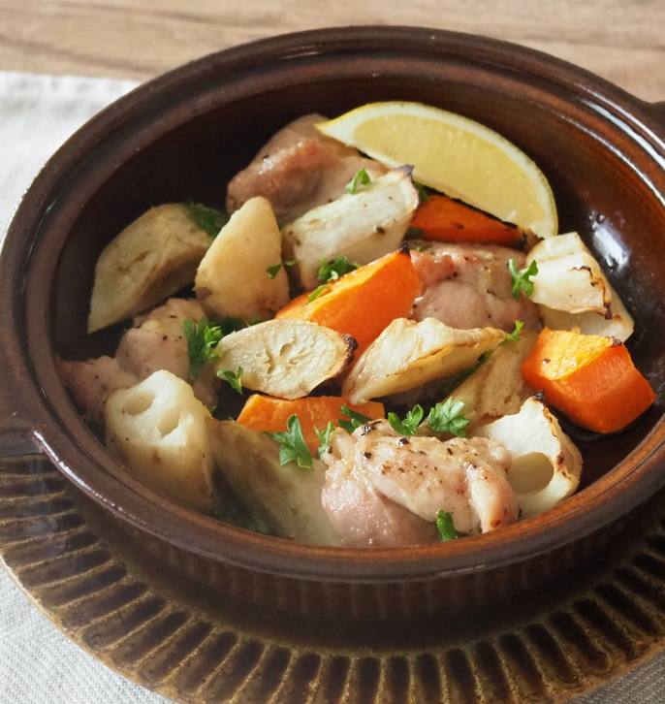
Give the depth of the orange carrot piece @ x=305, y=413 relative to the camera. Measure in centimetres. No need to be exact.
36
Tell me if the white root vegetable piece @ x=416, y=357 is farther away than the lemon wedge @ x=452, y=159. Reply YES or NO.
NO
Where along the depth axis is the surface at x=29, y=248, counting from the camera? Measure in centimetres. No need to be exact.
37
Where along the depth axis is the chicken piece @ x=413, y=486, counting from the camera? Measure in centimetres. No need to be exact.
33
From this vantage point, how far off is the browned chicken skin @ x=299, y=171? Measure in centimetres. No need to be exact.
41
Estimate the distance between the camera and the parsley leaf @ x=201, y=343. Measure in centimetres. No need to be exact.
38
